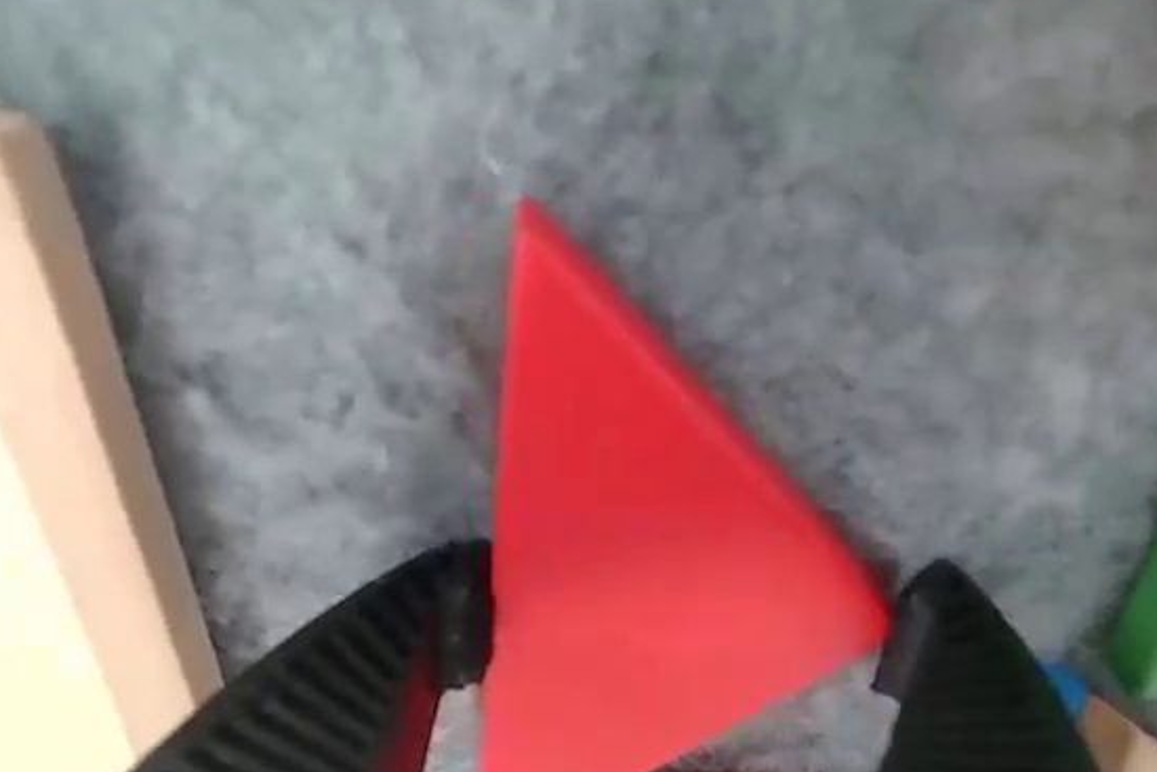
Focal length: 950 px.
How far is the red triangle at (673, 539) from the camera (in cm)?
11.7
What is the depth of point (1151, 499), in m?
0.116
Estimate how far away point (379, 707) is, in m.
0.092
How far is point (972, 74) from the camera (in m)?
0.088
